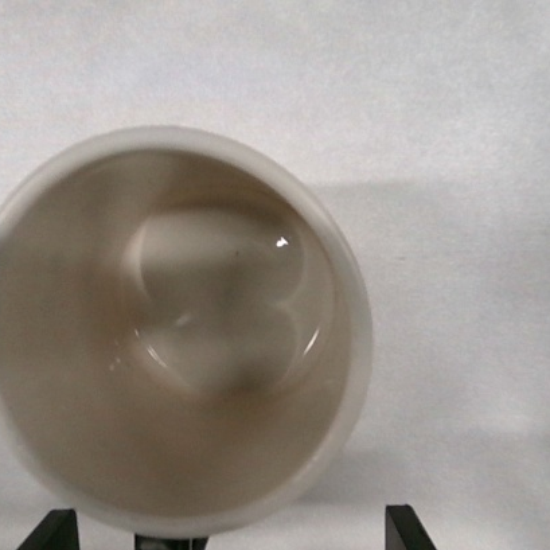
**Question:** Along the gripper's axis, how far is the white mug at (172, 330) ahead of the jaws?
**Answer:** Approx. 3.9 centimeters

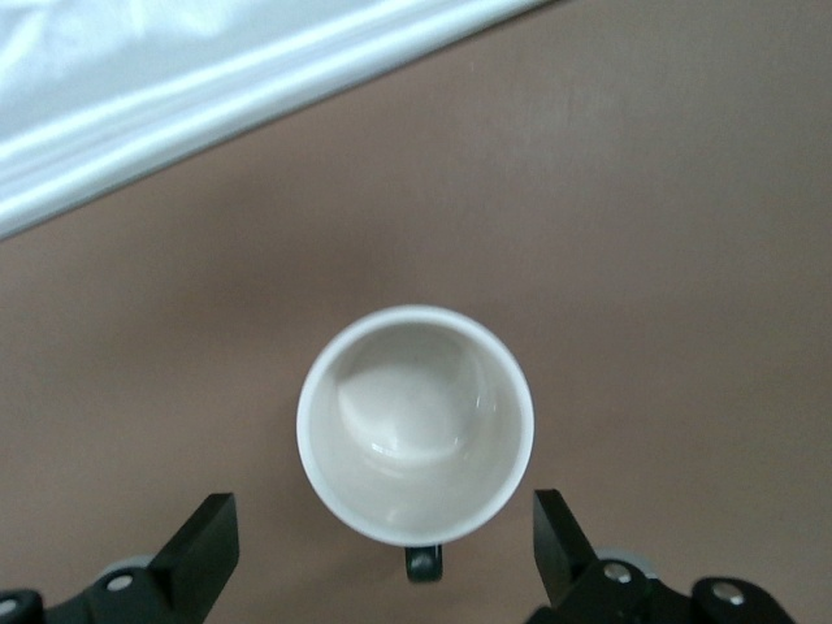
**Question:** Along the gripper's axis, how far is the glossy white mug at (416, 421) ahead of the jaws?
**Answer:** Approx. 12.0 centimeters

